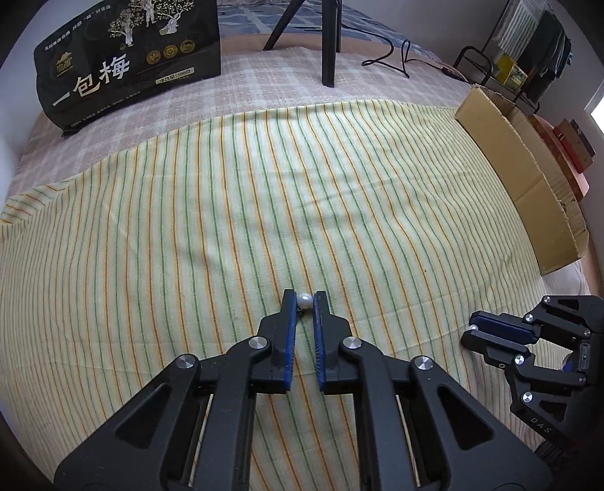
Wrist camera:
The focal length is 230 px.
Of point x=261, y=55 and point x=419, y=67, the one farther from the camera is point x=419, y=67.
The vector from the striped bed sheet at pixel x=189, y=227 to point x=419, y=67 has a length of 49 cm.
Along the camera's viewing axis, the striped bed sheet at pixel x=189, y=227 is 13 cm out.
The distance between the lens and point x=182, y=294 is 11 cm.
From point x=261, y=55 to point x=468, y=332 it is 38 cm.
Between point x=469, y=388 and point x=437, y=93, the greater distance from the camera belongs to point x=437, y=93.
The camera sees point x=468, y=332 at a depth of 12 cm.
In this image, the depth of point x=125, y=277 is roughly 11 cm.
